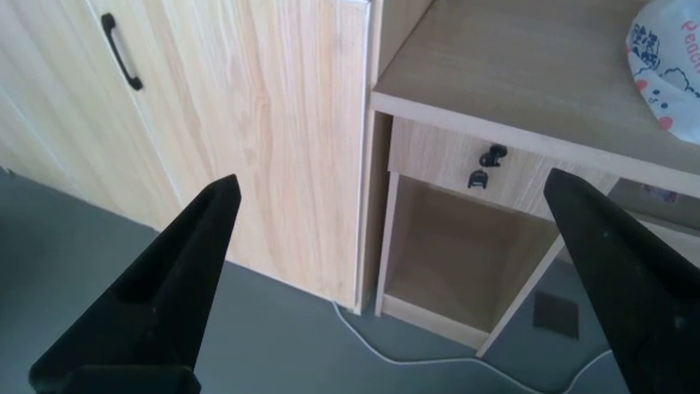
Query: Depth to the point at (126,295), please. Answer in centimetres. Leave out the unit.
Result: 8.4
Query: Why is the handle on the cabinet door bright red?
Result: The handle on the cabinet door is in fact black, not bright red.
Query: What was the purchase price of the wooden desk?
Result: The price of the desk cannot be determined from the photo.
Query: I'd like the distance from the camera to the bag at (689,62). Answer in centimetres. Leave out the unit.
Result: 43.7
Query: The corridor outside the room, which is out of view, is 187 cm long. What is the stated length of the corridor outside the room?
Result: It is 187 cm.
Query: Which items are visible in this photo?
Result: The photo shows a light wooden cabinet, a wooden desk with a drawer and an open compartment, a pale printed bag, a white cable, a grey floor and two black gripper fingers.
